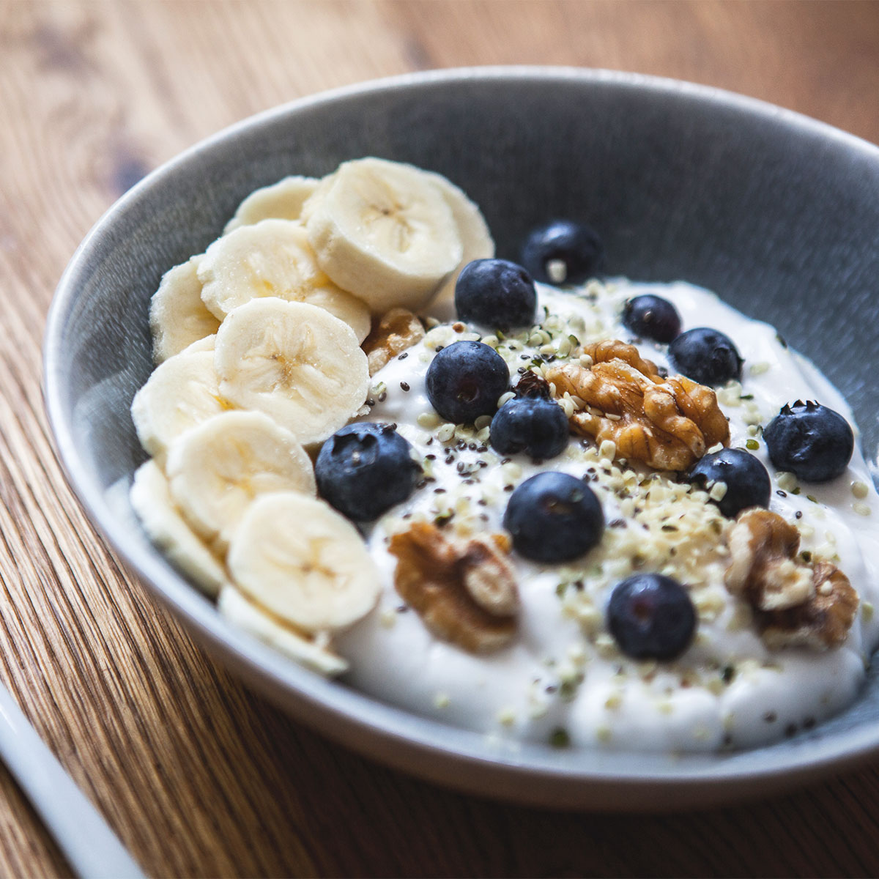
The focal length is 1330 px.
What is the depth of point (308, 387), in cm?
20.9
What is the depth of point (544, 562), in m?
0.191
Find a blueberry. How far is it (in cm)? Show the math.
Position in the image: (554, 518)
Edge pixels: (504, 515), (603, 519)
Span in the image = sqrt((603 - 504)**2 + (519 - 515)**2) = 99 px
True span ~ 1.4 cm
Depth = focal length * true span / span in the image = 1330 * 1.4 / 99 = 18.8 cm
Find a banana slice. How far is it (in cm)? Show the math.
Position in the image: (273, 272)
Edge pixels: (205, 253), (368, 309)
Span in the image = sqrt((368 - 205)**2 + (309 - 253)**2) = 172 px
True span ~ 2.9 cm
Depth = focal length * true span / span in the image = 1330 * 2.9 / 172 = 22.4 cm
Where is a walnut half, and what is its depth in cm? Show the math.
Position in the image: (641, 408)
Edge pixels: (553, 368), (725, 443)
Span in the image = sqrt((725 - 553)**2 + (443 - 368)**2) = 188 px
True span ~ 3.0 cm
Depth = focal length * true span / span in the image = 1330 * 3.0 / 188 = 21.2 cm
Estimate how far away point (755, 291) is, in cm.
25.0
